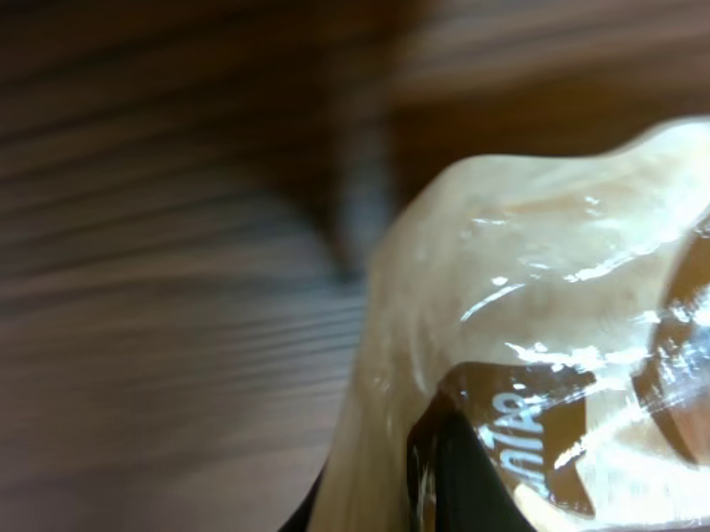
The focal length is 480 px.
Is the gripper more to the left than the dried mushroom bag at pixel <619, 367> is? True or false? true
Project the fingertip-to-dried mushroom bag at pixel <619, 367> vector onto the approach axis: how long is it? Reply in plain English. 1.3 inches ahead.
